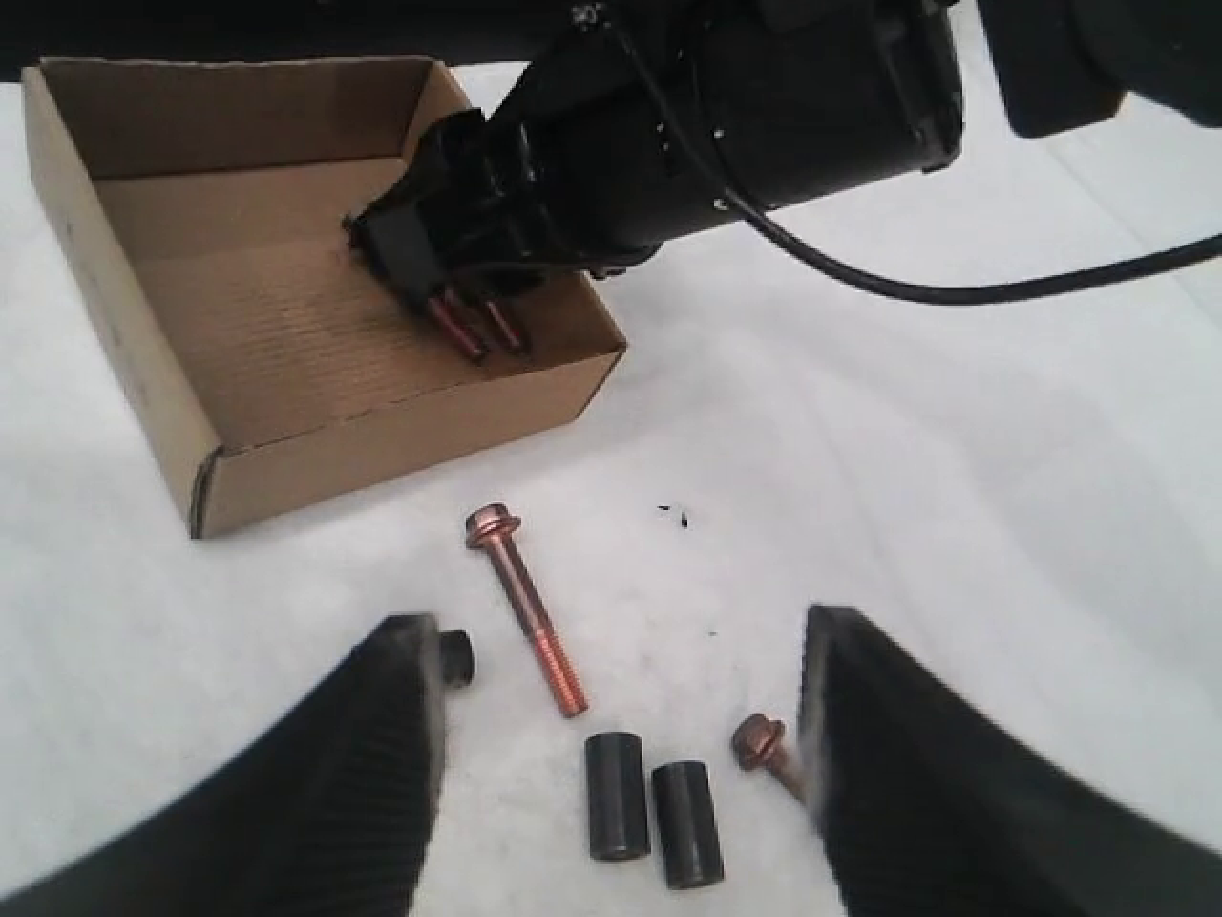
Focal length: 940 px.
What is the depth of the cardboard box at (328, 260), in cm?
32.8
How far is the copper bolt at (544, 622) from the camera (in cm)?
30.3
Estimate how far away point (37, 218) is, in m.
0.318
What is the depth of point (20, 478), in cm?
26.9
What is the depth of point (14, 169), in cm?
32.6
